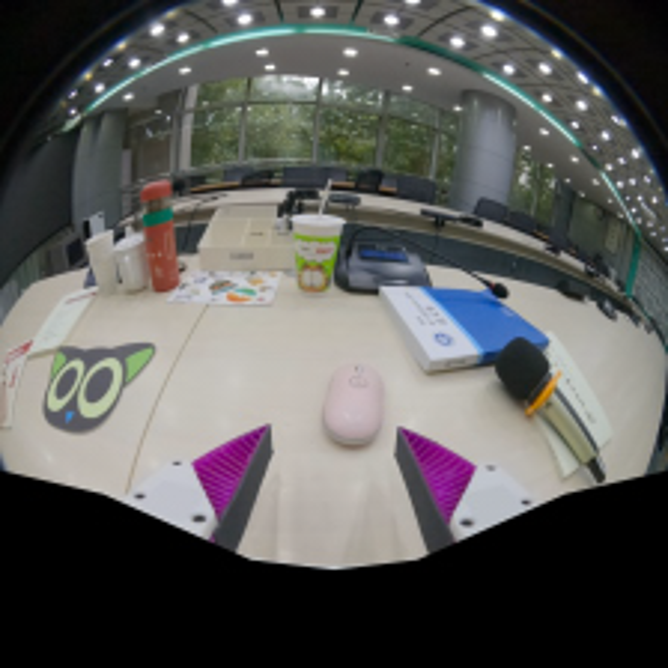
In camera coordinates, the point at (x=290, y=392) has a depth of 28 cm.
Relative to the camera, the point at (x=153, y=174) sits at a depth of 335 cm.
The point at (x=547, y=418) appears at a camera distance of 24 cm.
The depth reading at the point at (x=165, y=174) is 345 cm.
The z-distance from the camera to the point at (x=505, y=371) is 28 cm.
